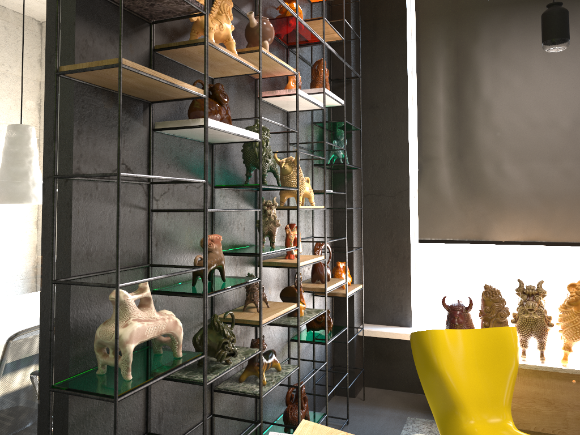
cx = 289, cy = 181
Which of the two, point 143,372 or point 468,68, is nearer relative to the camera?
point 143,372

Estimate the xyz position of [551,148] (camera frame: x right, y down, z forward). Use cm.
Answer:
(211, -26, 403)

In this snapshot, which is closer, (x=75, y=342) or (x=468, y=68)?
(x=75, y=342)

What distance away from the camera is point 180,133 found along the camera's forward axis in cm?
221

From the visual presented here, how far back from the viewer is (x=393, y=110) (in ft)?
14.9

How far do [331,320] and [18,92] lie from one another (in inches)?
103

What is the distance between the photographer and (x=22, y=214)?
1.59 metres

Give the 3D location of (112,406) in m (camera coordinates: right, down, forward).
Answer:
(-0.65, 0.83, 1.84)

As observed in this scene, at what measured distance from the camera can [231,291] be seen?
8.81 feet

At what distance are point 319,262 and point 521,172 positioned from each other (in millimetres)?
1895

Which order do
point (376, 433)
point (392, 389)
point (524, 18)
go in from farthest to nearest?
point (392, 389)
point (524, 18)
point (376, 433)

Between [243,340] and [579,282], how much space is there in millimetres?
2286

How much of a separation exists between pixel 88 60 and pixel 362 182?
318cm

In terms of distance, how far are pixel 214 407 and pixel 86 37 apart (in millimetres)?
1828

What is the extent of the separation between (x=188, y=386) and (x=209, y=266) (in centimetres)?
60

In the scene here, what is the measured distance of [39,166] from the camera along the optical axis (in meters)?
1.65

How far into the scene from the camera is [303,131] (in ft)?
12.3

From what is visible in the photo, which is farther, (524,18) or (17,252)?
(524,18)

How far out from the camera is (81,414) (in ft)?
5.60

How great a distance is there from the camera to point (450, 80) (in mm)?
4378

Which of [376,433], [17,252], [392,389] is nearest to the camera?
[17,252]

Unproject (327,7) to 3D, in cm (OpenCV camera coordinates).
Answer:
(33, -153, 439)

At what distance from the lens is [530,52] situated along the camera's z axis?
162 inches
